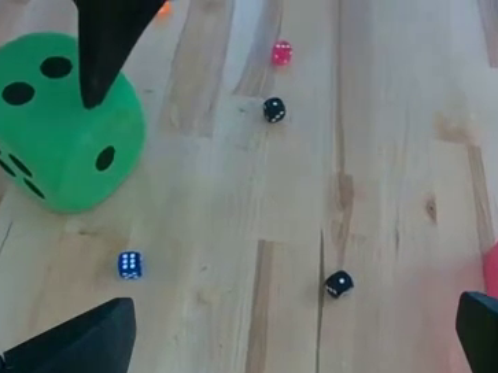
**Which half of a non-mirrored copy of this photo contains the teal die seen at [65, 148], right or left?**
left

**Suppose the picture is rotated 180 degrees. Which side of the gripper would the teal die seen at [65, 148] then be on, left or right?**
right

